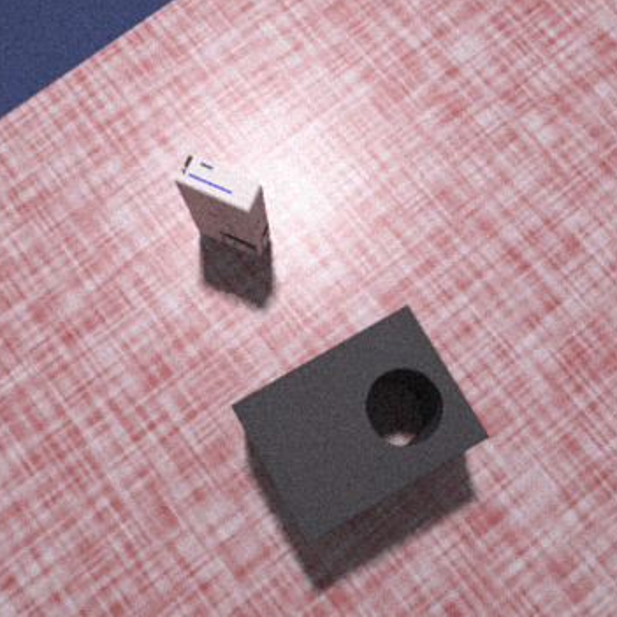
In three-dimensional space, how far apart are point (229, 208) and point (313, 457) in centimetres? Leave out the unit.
9.9
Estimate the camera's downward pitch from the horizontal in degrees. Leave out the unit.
78
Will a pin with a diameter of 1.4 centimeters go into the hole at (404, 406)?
Yes.
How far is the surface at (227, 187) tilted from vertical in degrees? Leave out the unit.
90
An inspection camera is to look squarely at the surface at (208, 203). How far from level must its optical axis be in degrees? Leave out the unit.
1
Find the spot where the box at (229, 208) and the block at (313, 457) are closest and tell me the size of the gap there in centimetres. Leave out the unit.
5.8
